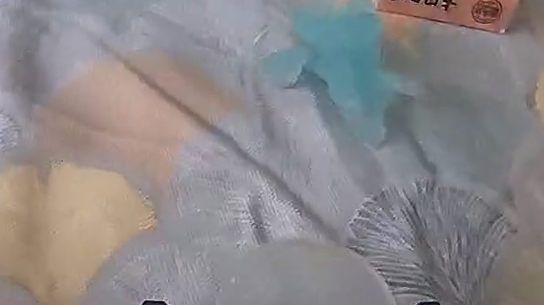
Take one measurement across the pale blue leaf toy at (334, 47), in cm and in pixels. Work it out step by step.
True size: about 4.1 cm
Endpoints: (293, 21), (404, 91)
Apparent size = sqrt((404 - 293)^2 + (91 - 21)^2) = 131 px
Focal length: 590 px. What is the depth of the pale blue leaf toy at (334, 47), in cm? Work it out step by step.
Distance = focal length * true size / apparent size = 590 * 4.1 / 131 = 18.5 cm
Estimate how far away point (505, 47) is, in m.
0.213
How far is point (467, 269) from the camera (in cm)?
14.9
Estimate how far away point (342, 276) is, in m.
0.117
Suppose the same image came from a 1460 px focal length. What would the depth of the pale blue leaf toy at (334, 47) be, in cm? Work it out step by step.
Distance = focal length * true size / apparent size = 1460 * 4.1 / 131 = 45.7 cm
